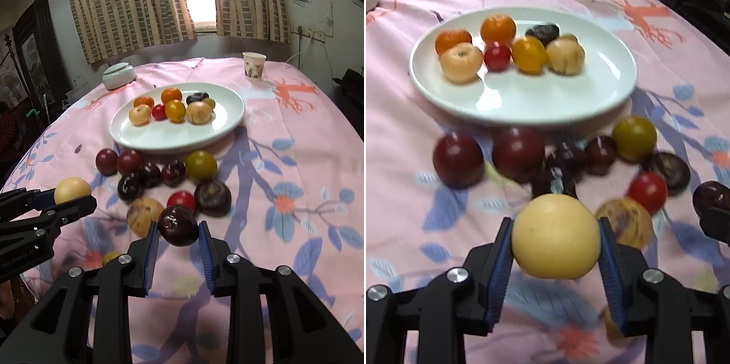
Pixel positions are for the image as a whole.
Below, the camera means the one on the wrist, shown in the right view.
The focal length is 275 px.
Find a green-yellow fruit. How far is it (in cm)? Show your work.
Location: (634, 138)
Edges: (633, 164), (635, 115)
Size in the image = √((635 − 633)² + (164 − 115)²) = 49 px
True size ≈ 4.2 cm
Distance = focal length × true size ÷ size in the image = 275 × 4.2 ÷ 49 = 23.6 cm
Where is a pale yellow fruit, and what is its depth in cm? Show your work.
Location: (556, 236)
Edges: (511, 236), (600, 236)
Size in the image = 600 − 511 = 89 px
True size ≈ 3.5 cm
Distance = focal length × true size ÷ size in the image = 275 × 3.5 ÷ 89 = 10.8 cm
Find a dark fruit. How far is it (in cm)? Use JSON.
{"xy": [714, 198], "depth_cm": 14.2}
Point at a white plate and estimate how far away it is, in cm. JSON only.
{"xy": [536, 103], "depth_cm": 26.9}
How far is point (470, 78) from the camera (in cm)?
26.9
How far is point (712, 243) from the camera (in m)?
0.193
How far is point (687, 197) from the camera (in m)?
0.222
